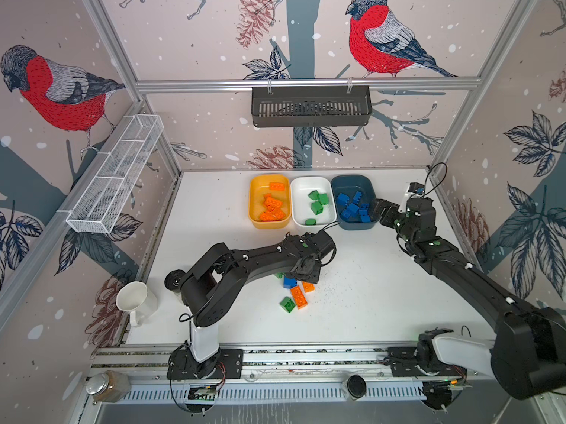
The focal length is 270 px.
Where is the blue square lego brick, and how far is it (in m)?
(343, 199), 1.088 m
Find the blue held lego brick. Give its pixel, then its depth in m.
(352, 214), 1.054 m
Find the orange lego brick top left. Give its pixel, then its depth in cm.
(268, 215), 105.5 cm
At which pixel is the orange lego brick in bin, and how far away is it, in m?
(273, 185), 1.159 m
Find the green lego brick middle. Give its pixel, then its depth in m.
(324, 198), 1.087 m
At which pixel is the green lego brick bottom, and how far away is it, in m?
(286, 301), 0.839 m
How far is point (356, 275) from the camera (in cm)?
91.4
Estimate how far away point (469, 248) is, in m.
1.031
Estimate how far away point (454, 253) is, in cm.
59.2
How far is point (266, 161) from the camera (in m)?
1.248
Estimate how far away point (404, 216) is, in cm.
74.4
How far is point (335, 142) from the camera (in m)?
1.186
